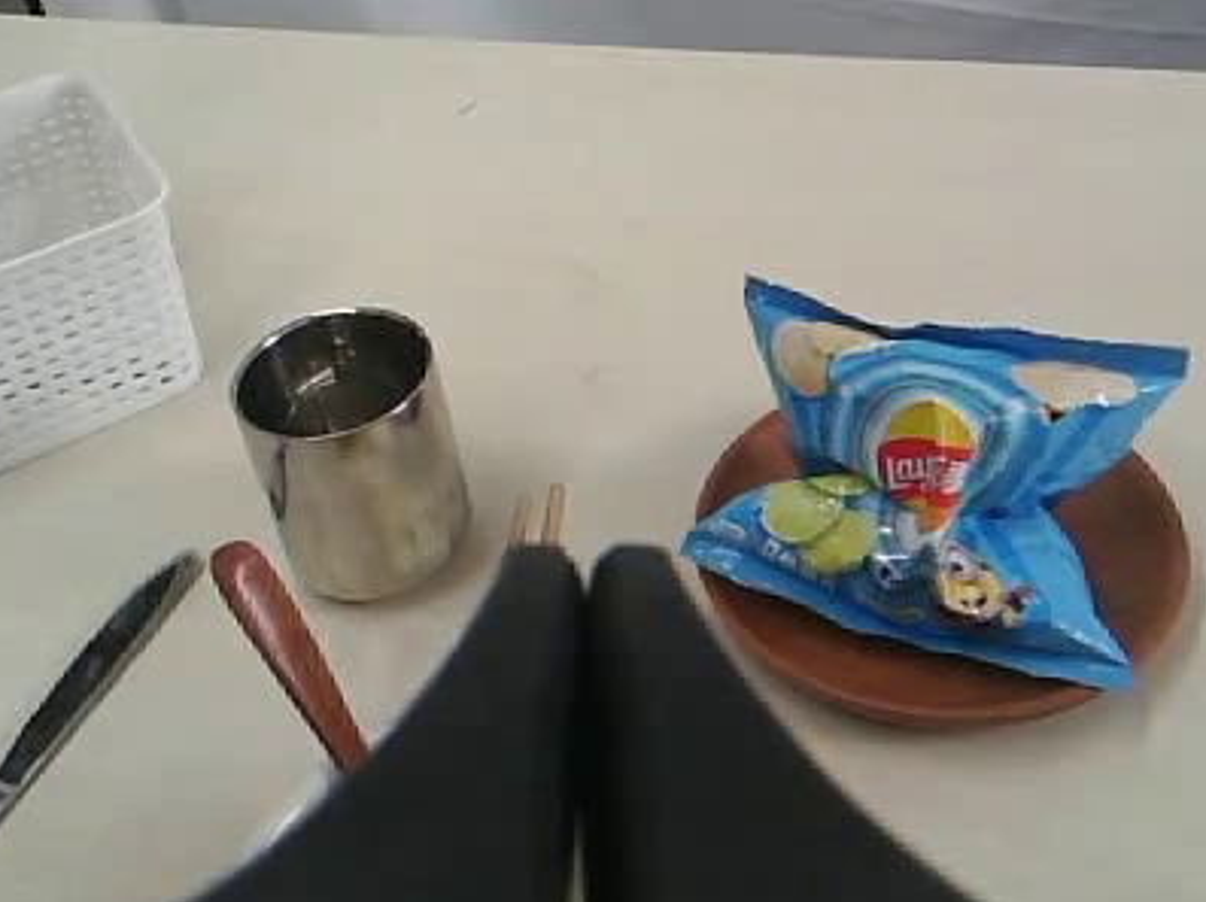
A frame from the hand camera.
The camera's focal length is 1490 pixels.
<question>Measured side to side, is the cup larger than 9 centimetres? Answer yes or no.</question>
<answer>no</answer>
<question>For this image, determine the depth of the basket.</question>
<answer>around 56.1 centimetres</answer>
<question>What is the true length of the cup, not its size in pixels?</question>
<answer>around 9.8 centimetres</answer>
